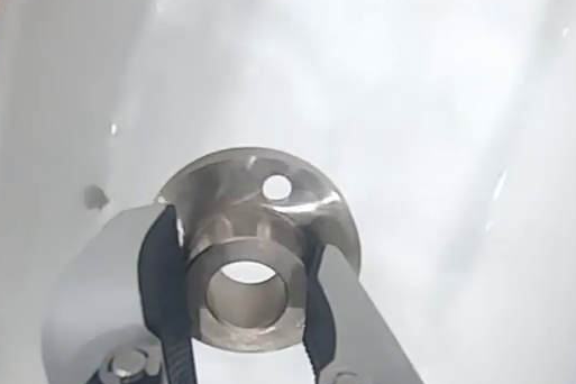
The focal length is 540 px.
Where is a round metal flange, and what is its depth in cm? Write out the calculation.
Pixel: (248, 207)
Endpoints: (241, 149), (291, 345)
Size in pixels = √((291 - 241)² + (345 - 149)²) = 202 px
Physical size ≈ 5.2 cm
Distance from the camera = focal length · physical size / size in pixels = 540 · 5.2 / 202 = 13.9 cm
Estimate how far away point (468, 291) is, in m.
0.247
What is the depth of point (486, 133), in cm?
23.1
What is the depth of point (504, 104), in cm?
22.9
